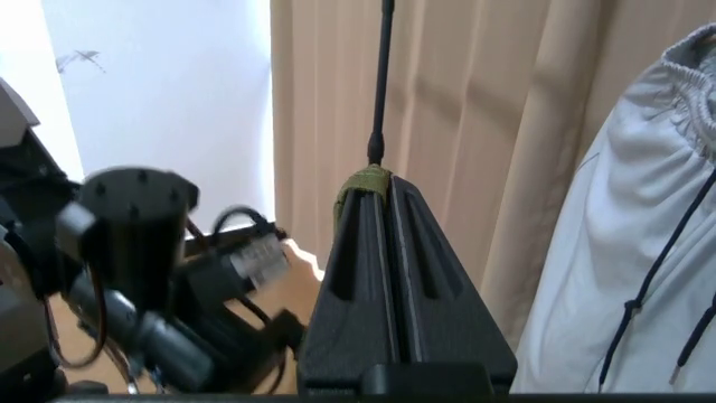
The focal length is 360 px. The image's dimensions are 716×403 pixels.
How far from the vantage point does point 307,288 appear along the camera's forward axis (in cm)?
150.7
